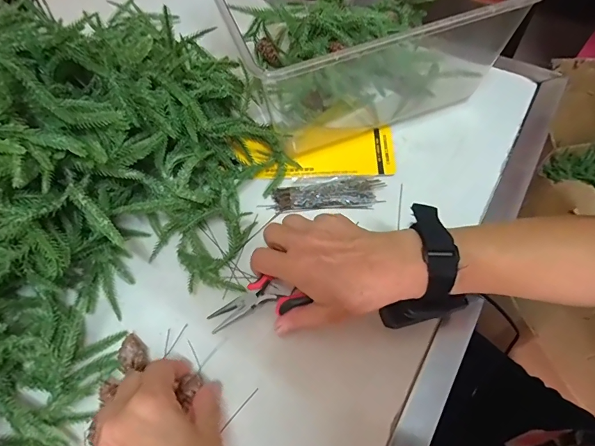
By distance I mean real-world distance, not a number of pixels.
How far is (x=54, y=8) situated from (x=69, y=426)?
0.661m

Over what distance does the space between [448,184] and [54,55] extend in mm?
455

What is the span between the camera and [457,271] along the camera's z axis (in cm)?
28.5

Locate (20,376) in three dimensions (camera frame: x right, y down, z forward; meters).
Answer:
(-0.241, 0.133, 0.338)

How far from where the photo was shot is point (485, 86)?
0.502 m

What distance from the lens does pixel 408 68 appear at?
1.599 feet

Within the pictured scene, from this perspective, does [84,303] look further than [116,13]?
No

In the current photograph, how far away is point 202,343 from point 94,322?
112 mm

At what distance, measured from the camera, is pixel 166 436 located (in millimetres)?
235

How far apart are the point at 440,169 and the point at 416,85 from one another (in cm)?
12.2

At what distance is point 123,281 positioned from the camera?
0.392 m

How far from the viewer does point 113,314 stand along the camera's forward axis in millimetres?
379

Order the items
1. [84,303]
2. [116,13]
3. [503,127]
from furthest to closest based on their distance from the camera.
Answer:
1. [116,13]
2. [503,127]
3. [84,303]

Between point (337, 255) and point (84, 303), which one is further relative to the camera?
point (84, 303)

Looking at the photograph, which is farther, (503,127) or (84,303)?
(503,127)

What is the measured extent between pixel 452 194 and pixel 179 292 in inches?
12.10

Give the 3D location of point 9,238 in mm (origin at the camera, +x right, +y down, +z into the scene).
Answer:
(-243, 13, 327)

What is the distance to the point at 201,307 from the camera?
377 millimetres

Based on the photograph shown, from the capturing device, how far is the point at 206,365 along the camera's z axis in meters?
0.345

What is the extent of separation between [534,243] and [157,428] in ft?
0.961

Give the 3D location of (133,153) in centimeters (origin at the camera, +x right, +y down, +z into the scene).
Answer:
(-15.7, -6.7, 37.2)

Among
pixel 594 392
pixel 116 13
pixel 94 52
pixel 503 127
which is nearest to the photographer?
pixel 94 52

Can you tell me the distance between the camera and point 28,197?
33.0 centimetres
